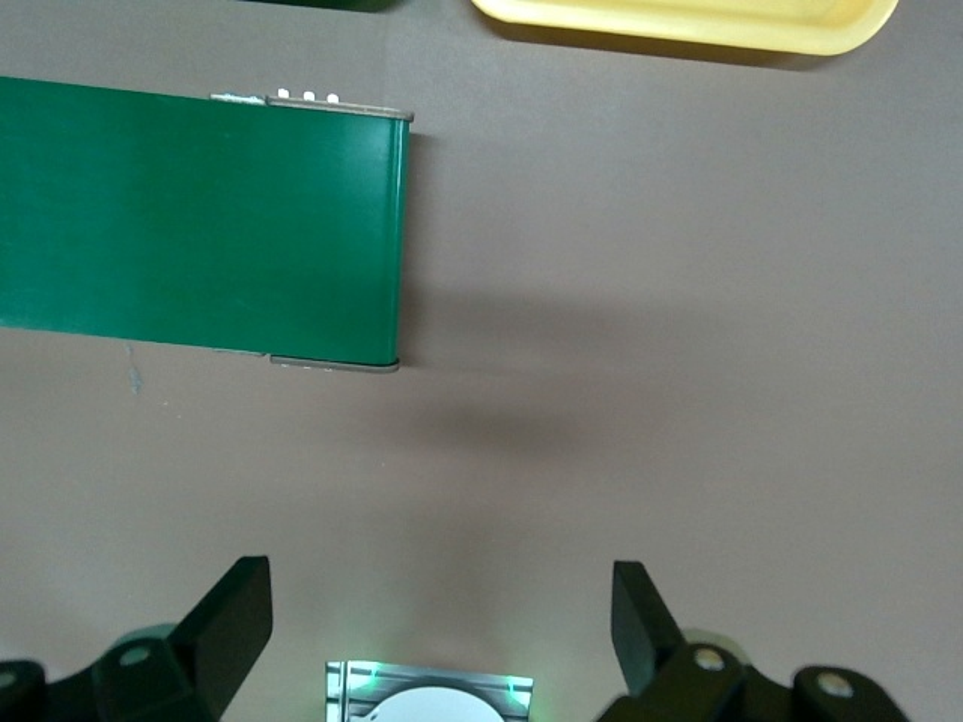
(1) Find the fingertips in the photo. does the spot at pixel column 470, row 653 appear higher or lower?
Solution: Lower.
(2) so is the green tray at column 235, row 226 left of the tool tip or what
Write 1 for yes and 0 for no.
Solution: 1
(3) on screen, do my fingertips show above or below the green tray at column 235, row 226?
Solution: Below.
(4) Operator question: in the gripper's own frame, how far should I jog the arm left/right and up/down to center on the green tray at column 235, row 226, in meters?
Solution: Left 0.14 m, up 0.12 m.
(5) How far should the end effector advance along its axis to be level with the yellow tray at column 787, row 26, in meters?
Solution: About 0.22 m.
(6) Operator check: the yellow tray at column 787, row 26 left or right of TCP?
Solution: Right.
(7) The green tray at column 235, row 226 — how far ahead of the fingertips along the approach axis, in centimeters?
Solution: About 20 cm.
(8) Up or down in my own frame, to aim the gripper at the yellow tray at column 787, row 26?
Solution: Up.
